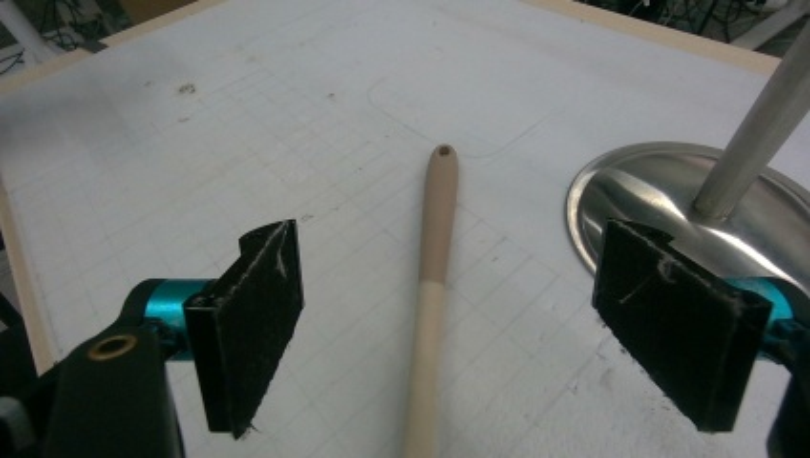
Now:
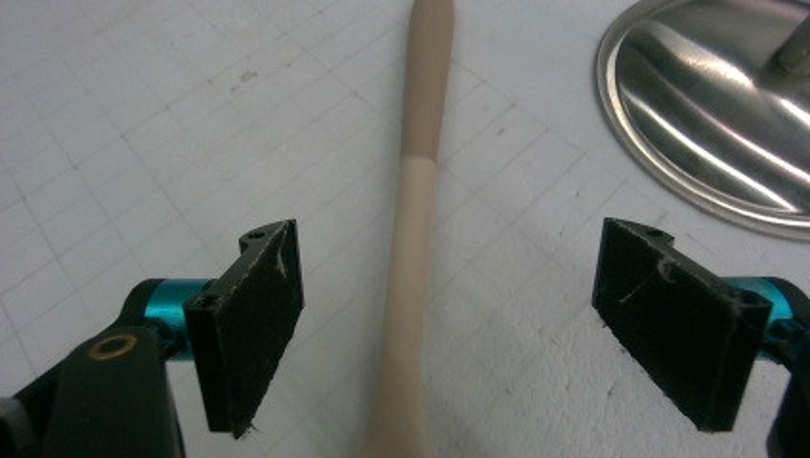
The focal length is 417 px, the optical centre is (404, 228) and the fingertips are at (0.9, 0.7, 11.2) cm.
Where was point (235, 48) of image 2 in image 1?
[298, 196]
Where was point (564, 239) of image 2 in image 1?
[543, 343]
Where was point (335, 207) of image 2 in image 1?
[370, 318]
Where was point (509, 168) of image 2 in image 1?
[501, 288]
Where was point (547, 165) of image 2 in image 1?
[529, 284]
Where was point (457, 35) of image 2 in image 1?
[461, 185]
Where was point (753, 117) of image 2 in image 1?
[687, 237]
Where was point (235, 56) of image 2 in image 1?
[298, 202]
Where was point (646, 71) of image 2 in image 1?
[606, 208]
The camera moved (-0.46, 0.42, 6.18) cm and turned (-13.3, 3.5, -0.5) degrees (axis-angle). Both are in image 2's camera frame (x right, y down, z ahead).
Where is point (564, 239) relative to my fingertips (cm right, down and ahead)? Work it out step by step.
Match in image 1: (543, 343)
Lens distortion: small
Corrected for the turn = (543, 343) rotated by (13.3, -3.5, 0.5) degrees = (510, 243)
Parallax in x = 510 - 564 = -54 px
Pixels from centre = 510 - 404 = 106 px
Depth = (focal length * move right - pixels from centre * move ahead) / parallax = (417 * (-0.46) - 106 * 6.18) / (-54) = (-191.82 - 655.08) / (-54) = -846.9 / (-54) = 15.7 cm
Right of the camera = (x - centre x) * depth / focal length = (564 - 404) * 15.7 / 417 = 6.0 cm
Down from the camera = (y - centre y) * depth / focal length = (239 - 228) * 15.7 / 417 = 0.4 cm
From the fingertips = (right, down, depth) - fingertips = (6.0, 0.4, 15.7) - (0.9, 0.7, 11.2) = (5.1, -0.3, 4.5) cm
Between the fingers? no
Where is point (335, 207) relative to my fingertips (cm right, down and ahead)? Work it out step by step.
Match in image 1: (370, 318)
Lens distortion: small
Corrected for the turn = (370, 318) rotated by (13.3, -3.5, 0.5) degrees = (345, 220)
Parallax in y = 220 - 207 = 13 px
Pixels from centre = 220 - 228 = -8 px
Depth = (focal length * move down - pixels from centre * move ahead) / parallax = (417 * 0.42 - (-8) * 6.18) / 13 = (175.14 - (-49.44)) / 13 = 224.58 / 13 = 17.3 cm
Right of the camera = (x - centre x) * depth / focal length = (335 - 404) * 17.3 / 417 = -2.9 cm
Down from the camera = (y - centre y) * depth / focal length = (207 - 228) * 17.3 / 417 = -0.9 cm
From the fingertips = (right, down, depth) - fingertips = (-2.9, -0.9, 17.3) - (0.9, 0.7, 11.2) = (-3.8, -1.6, 6.1) cm
Between the fingers? no
